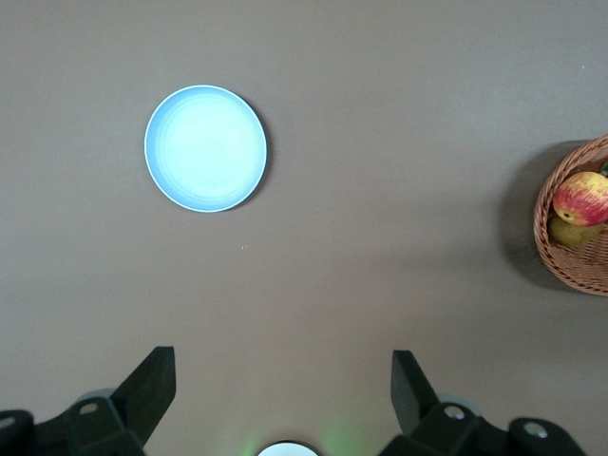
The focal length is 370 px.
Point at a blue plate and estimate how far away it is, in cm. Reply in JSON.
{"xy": [205, 147], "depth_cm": 60.3}
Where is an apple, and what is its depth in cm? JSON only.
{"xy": [580, 197], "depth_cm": 48.5}
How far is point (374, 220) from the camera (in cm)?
61.5
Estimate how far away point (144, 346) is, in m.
0.683
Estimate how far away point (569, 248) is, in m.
0.574
